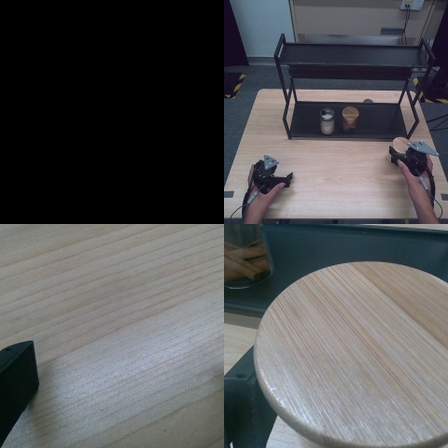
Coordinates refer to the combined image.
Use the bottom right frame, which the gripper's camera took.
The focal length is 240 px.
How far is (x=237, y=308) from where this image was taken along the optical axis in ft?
0.748

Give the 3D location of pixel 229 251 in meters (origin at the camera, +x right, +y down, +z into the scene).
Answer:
(-0.098, -0.078, 0.226)

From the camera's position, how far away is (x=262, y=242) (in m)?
0.240

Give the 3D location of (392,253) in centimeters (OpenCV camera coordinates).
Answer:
(6.7, -9.8, 28.5)

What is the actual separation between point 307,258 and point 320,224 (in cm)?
8.0

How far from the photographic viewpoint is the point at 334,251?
29.5 cm

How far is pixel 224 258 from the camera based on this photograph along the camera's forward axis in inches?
9.08

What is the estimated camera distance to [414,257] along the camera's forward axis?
27.7cm

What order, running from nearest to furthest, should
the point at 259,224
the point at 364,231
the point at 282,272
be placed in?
the point at 259,224 → the point at 282,272 → the point at 364,231

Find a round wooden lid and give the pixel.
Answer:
(375, 348)

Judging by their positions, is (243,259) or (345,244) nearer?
(243,259)

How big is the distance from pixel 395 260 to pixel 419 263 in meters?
0.026

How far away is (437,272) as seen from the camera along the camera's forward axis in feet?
0.836

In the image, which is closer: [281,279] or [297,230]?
[281,279]

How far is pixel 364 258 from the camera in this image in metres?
0.282

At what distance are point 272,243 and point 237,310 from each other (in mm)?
132

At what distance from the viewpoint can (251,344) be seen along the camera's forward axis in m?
0.217

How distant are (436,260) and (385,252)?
0.192ft
